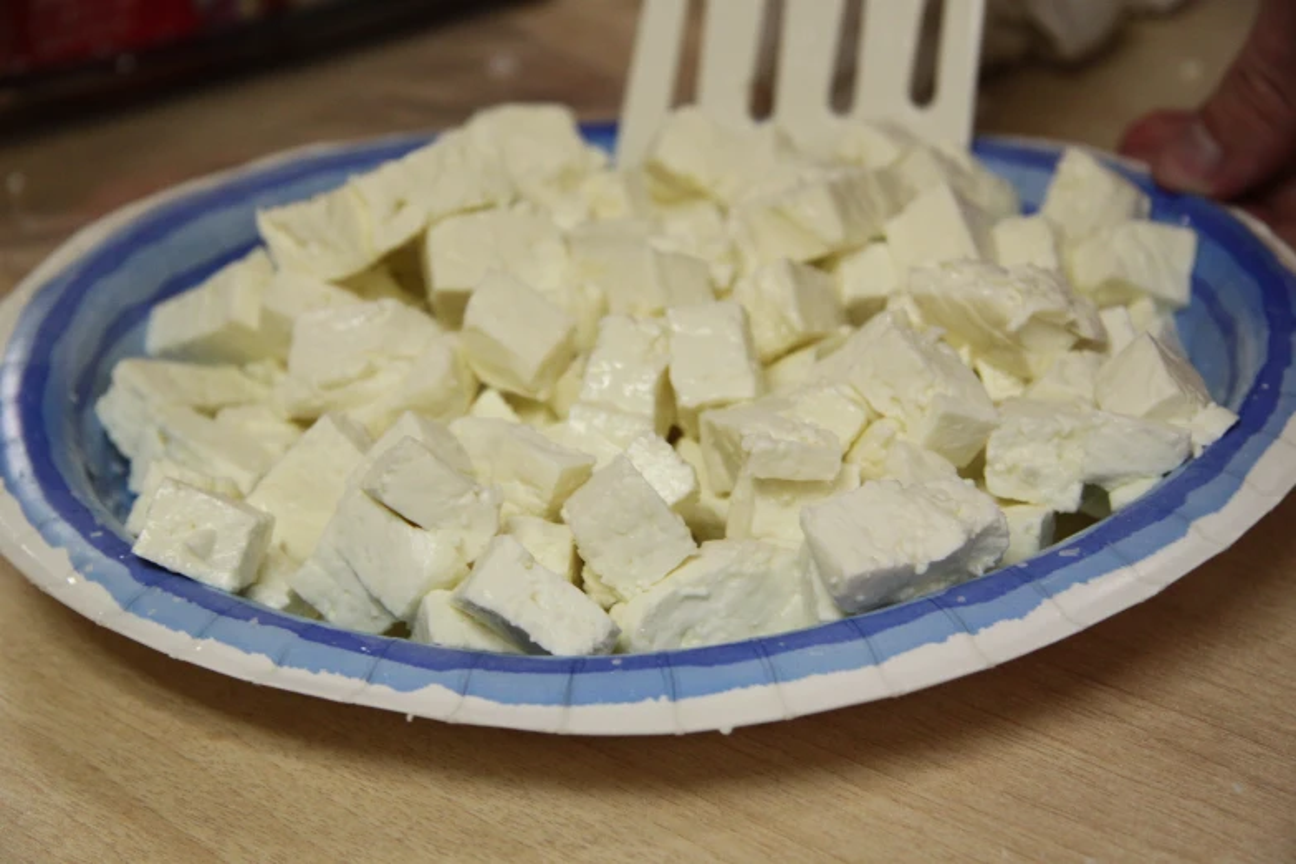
**Report the depth value at the cube of feta cheese @ [902, 540]. Give it in m. Digits only.**
0.294

**distance from camera to point [330, 565] (m)? Digits only.**
0.314

**whats closer to the camera point [909, 462] or point [1212, 277]**
point [909, 462]

**What's the camera's distance to the pile of cheese cube (m)? Digits only.**
0.344

**From where this photo was taken, how far away is point [340, 272] (m)? Digits only.**
0.377

**What is the direct line distance between the cube of feta cheese @ [902, 540] and the pile of cheese cube @ [659, 388] (m)? Digits only.**
0.068

**Calculate the distance from point [330, 565] to point [340, 272]. Give it in m. Digits only.**
0.084

